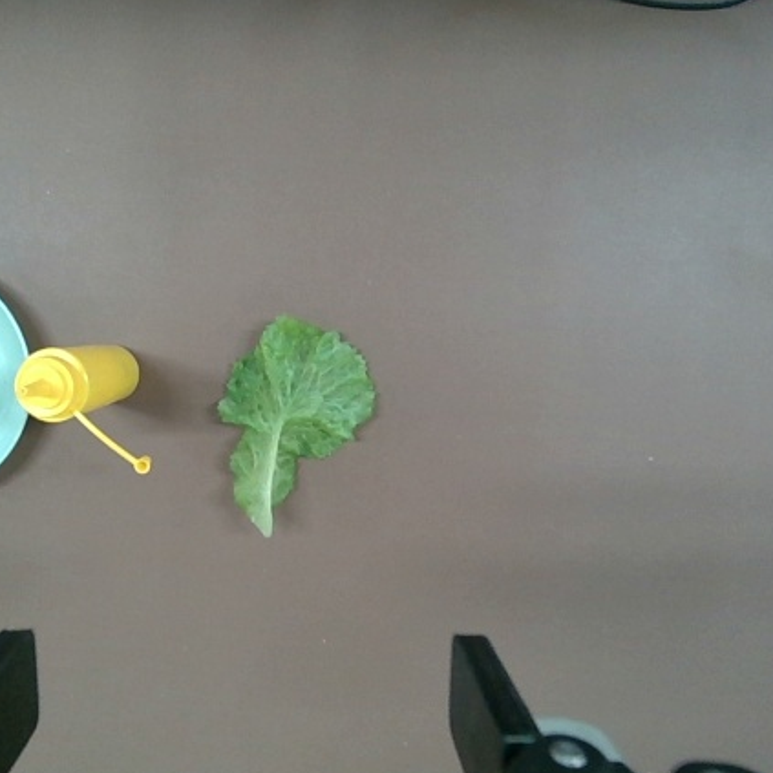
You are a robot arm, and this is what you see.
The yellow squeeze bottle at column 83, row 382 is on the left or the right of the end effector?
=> Left.
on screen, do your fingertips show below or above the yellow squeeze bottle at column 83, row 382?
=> Below.
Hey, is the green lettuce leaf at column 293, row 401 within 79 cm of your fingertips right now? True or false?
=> True.
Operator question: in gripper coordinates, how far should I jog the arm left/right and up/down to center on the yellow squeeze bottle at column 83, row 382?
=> 0.124 m to the left; 0.033 m up.
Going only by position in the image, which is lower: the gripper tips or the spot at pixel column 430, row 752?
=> The spot at pixel column 430, row 752.
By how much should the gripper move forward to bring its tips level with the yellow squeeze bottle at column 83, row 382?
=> 0.297 m.
